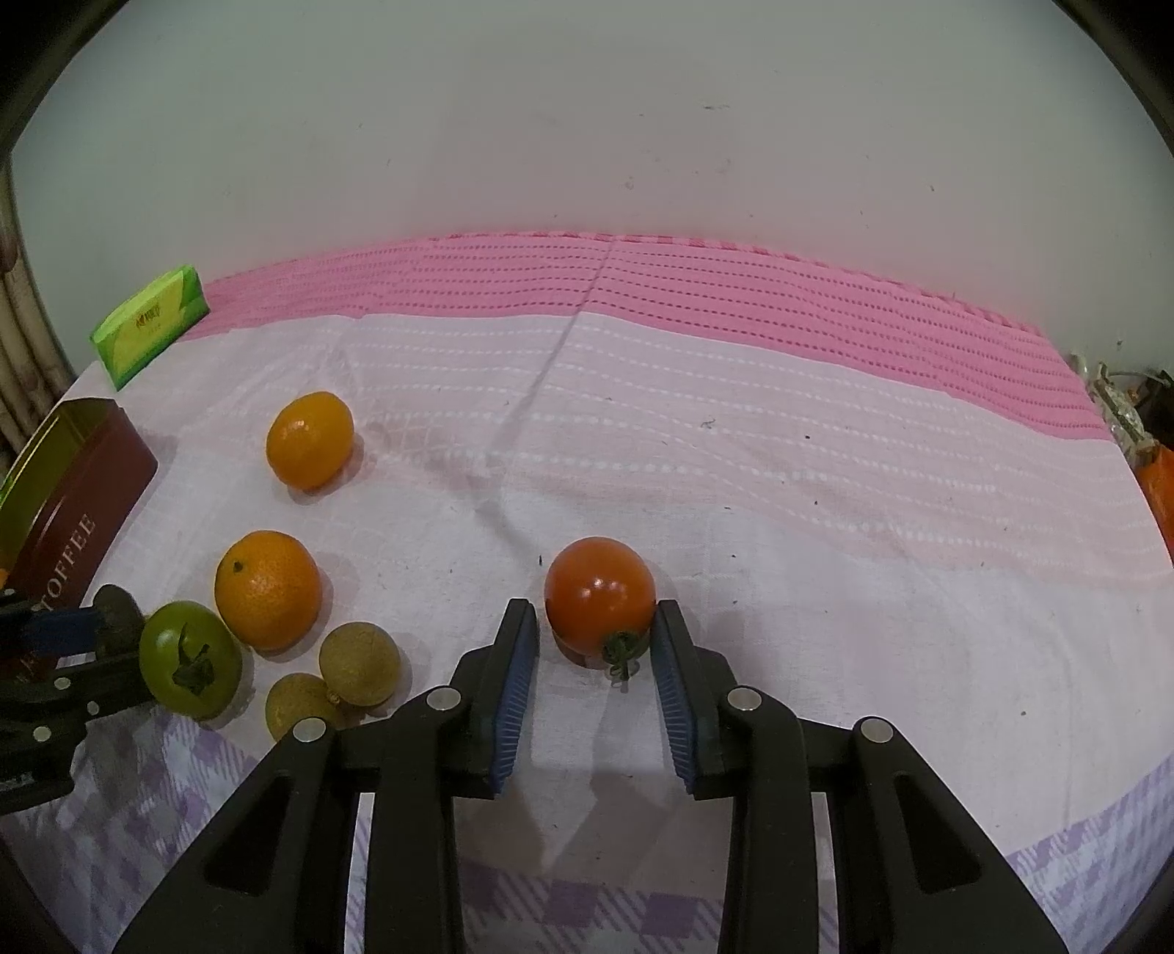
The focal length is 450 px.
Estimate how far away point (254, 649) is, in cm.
11.7
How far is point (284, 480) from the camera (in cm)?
15.1
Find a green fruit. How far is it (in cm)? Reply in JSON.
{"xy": [356, 657], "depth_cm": 10.1}
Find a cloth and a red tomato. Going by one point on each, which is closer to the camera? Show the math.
Cloth: at (878, 494), depth ~ 15.7 cm
Red tomato: at (601, 591), depth ~ 10.6 cm
Comparison: 10.6 < 15.7
Answer: red tomato
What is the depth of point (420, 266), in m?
0.304
